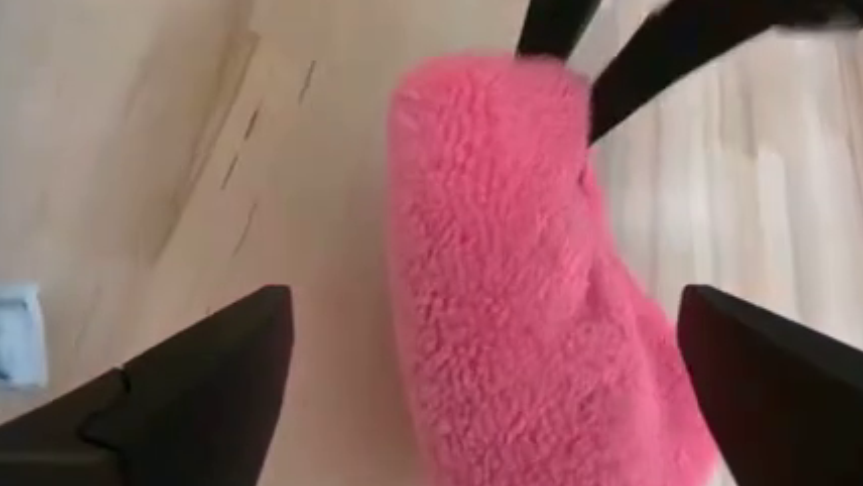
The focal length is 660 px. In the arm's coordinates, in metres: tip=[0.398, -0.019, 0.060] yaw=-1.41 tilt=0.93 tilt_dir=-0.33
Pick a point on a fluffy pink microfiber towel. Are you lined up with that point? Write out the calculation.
Fluffy pink microfiber towel: at (563, 434)
Spot straight below the gripper: (465, 320)
Error right in the image ≈ 0.022 m
Error up in the image ≈ -0.018 m
Image right, in the arm's axes = (cos(yaw), sin(yaw)) = (cos(-1.41), sin(-1.41)) = (0.160, -0.987)
Image up, in the arm's axes = (-sin(yaw), cos(yaw)) = (0.987, 0.160)
Move = error right * image right + error up * image up = 0.022 * (0.160, -0.987) + (-0.018) * (0.987, 0.160) = (-0.014, -0.025) m
New position = tip + move = (0.398, -0.019) + (-0.014, -0.025) = (0.384, -0.044) m
Distance to move = sqrt((-0.014)^2 + (-0.025)^2) = 0.029 m
Lined up (within 0.02 m)? 0.029 >= 0.02, so no
